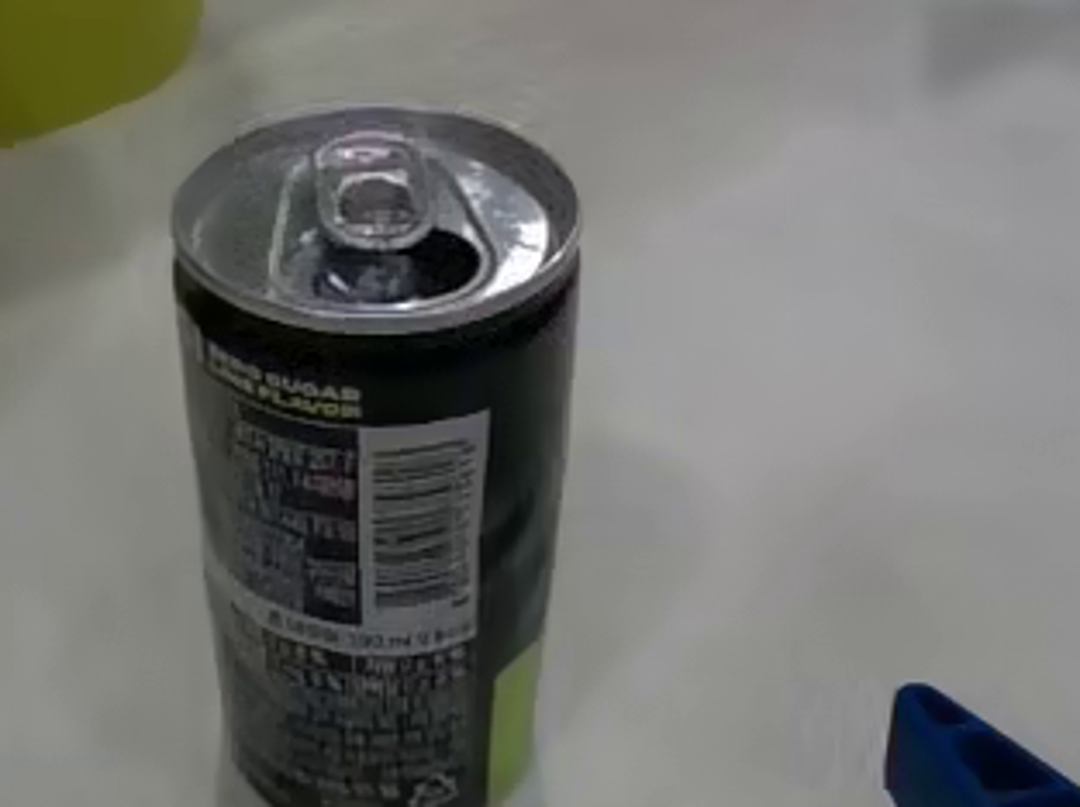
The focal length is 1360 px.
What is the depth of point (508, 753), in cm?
21.3
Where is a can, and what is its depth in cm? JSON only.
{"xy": [381, 367], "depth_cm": 15.6}
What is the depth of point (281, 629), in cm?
18.7
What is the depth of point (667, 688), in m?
0.239
